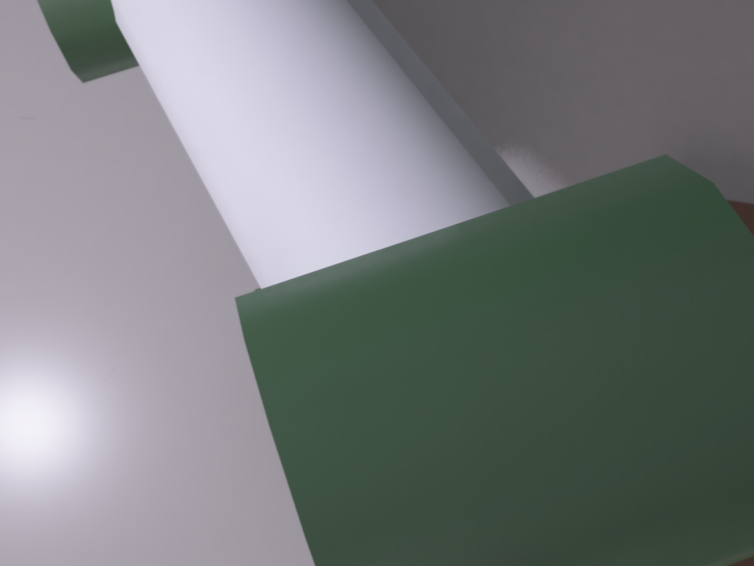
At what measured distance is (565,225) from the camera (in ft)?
0.613

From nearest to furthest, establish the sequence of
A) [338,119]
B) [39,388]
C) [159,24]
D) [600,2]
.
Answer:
[338,119], [159,24], [39,388], [600,2]

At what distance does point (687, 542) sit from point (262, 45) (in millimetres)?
143

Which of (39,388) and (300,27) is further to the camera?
(39,388)

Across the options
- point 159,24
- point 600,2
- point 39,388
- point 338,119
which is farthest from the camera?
point 600,2

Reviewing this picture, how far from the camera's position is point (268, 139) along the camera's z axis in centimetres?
22.8

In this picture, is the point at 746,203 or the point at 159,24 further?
the point at 746,203

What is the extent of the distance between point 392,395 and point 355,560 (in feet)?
0.089

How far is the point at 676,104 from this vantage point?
1.641ft

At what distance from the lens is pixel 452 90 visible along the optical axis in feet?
1.643

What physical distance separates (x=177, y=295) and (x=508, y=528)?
0.328 metres

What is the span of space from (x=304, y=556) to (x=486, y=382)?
300 mm

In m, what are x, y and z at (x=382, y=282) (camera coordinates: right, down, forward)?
(0.001, 0.000, 0.185)

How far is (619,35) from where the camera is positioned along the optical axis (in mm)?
509

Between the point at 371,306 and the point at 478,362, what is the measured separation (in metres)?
0.022

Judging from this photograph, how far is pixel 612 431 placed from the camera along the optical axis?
6.64 inches

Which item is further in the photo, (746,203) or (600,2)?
(600,2)

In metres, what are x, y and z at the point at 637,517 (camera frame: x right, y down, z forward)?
(0.044, 0.039, 0.172)

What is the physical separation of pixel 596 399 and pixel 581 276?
0.073 ft

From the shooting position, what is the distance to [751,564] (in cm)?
42.9

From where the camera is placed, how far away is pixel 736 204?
1.532 feet

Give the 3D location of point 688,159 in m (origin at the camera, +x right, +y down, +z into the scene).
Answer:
(0.150, -0.059, 0.493)

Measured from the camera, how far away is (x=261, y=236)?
0.226m
